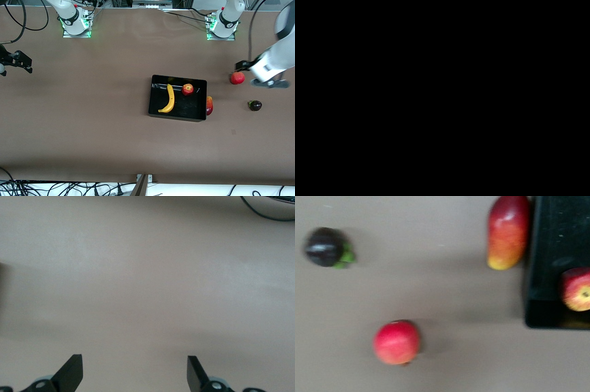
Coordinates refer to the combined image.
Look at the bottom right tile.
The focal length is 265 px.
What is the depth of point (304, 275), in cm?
47.4
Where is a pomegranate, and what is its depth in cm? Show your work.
Position in the image: (397, 341)
Endpoints: (373, 342), (420, 342)
Size in pixels = 420 - 373 = 47 px
Real size ≈ 8.4 cm
Distance from the camera = focal length × real size / size in pixels = 265 × 8.4 / 47 = 47.4 cm
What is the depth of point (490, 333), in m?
0.51
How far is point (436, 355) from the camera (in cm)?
53.5
